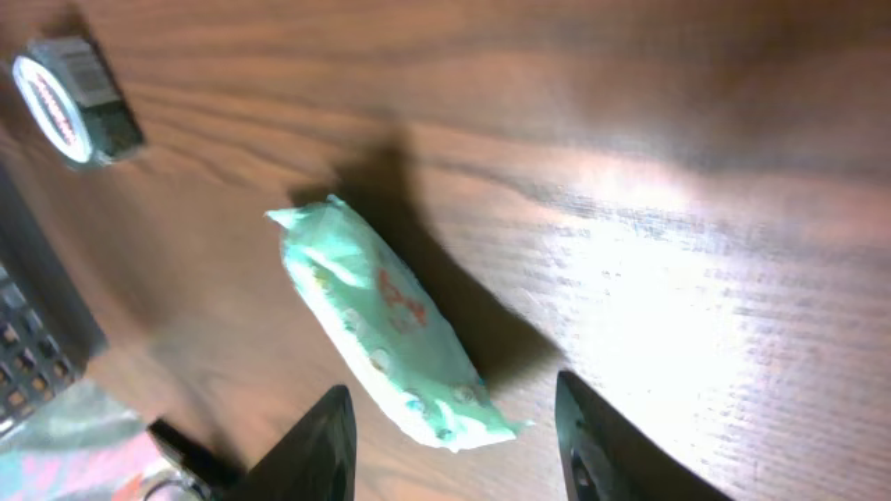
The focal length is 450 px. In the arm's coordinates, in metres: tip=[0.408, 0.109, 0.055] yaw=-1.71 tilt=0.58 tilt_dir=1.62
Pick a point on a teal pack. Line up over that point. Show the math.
Teal pack: at (387, 329)
Where the gripper would land: (558, 265)
Offset right in the picture ≈ -0.043 m
Offset up in the picture ≈ -0.022 m
Picture right, in the arm's axes = (cos(yaw), sin(yaw)) = (cos(-1.71), sin(-1.71)) = (-0.139, -0.990)
Picture up, in the arm's axes = (-sin(yaw), cos(yaw)) = (0.990, -0.139)
Move = offset right × picture right + offset up × picture up = -0.043 × (-0.139, -0.990) + (-0.022) × (0.990, -0.139) = (-0.016, 0.046) m
Target = tip + move = (0.408, 0.109) + (-0.016, 0.046) = (0.392, 0.155) m
Distance to move = √((-0.016)² + 0.046²) = 0.049 m
Lined up already (within 0.02 m)? 0.049 ≥ 0.02, so no
